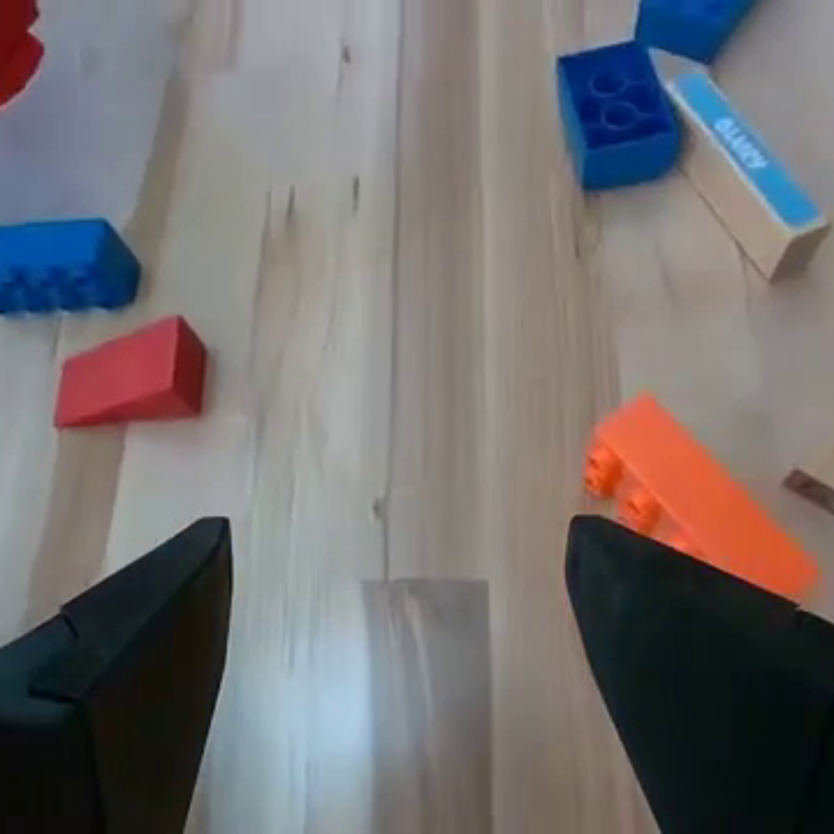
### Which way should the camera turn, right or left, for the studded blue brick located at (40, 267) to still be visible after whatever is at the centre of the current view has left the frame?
Left.

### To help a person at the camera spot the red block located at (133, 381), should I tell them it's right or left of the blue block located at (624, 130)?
Left.

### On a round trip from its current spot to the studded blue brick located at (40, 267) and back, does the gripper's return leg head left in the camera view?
No.

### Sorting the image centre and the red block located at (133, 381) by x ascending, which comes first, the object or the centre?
The object.

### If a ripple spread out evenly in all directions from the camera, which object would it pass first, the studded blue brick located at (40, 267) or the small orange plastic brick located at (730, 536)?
The small orange plastic brick.

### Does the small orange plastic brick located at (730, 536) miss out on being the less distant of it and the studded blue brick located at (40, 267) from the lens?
No.

